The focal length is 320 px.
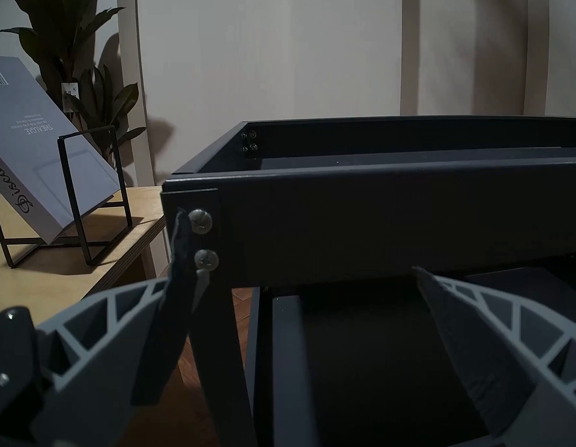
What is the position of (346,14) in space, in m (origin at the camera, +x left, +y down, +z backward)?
(-0.248, -0.914, -1.257)

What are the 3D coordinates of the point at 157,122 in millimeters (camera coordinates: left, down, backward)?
(704, -526, -1645)

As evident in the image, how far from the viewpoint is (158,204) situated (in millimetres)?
537

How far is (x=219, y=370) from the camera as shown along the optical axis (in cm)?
17.8

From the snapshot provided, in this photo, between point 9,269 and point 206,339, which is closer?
point 206,339

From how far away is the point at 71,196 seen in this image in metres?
0.31

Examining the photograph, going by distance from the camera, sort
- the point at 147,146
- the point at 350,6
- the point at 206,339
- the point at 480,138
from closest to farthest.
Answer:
the point at 206,339
the point at 480,138
the point at 350,6
the point at 147,146

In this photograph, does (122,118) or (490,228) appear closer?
(490,228)

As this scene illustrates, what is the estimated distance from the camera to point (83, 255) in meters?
0.38

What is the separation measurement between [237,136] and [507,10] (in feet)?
6.18

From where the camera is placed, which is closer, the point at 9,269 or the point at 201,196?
the point at 201,196

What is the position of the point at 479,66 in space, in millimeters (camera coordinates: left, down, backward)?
(-1018, -822, -1470)

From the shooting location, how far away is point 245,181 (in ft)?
0.47

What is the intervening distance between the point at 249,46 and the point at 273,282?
160.7 cm

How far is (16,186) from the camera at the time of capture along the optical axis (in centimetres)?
28.0

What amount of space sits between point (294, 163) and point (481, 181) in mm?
308

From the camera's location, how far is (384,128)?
0.47m

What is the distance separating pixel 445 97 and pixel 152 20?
1581 millimetres

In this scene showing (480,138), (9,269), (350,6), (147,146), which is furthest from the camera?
(147,146)

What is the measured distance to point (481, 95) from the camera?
5.005 ft

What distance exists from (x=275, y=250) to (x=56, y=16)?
1.51m

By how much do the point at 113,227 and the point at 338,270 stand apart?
1.310 ft

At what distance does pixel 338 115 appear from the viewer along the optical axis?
1420 millimetres
